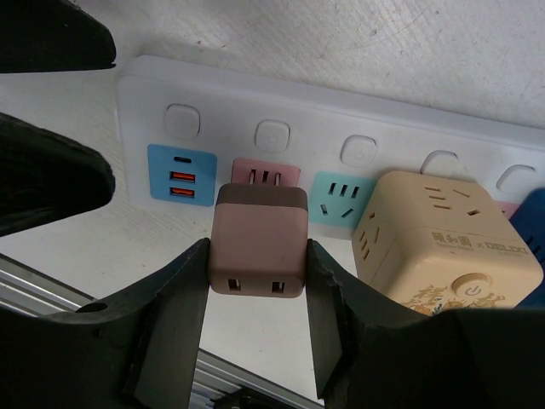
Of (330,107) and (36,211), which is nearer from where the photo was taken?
(36,211)

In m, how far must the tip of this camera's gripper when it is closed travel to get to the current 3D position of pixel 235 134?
0.053

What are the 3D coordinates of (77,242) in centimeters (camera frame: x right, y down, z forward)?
(-14.7, 2.5, 24.8)

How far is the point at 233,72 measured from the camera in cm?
16.3

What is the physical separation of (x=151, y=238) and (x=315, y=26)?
0.176 meters

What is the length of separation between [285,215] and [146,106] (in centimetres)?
7.9

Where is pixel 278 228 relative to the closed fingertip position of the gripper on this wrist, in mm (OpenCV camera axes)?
(9, -9, -10)

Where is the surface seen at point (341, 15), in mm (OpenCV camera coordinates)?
(31, -88, 150)

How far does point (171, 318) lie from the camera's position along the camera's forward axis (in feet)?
0.288

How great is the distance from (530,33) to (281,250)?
0.500 ft

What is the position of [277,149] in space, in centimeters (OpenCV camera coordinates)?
(0.2, -2.9, 15.9)

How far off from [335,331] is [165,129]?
12.0 cm

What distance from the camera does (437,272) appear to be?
126 millimetres

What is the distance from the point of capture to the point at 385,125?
6.01 inches

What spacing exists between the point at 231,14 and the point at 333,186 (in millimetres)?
95

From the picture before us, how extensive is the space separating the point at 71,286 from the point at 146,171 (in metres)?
0.179

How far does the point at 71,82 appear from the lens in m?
0.173

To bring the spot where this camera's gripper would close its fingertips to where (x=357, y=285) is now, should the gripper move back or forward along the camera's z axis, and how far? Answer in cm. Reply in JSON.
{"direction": "back", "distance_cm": 5.6}

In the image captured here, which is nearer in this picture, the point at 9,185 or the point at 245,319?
the point at 9,185

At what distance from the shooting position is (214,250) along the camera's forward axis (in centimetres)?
13.4

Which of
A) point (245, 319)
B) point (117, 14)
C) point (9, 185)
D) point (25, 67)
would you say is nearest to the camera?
point (9, 185)

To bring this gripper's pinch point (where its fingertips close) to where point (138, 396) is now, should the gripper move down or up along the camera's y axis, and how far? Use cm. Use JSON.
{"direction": "down", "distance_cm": 2.4}

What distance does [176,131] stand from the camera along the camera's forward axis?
15.4 cm

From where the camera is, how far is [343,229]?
0.193 m

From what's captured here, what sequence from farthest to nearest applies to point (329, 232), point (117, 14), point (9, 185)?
point (329, 232), point (117, 14), point (9, 185)

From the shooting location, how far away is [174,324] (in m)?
0.091

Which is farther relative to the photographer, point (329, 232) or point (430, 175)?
point (329, 232)
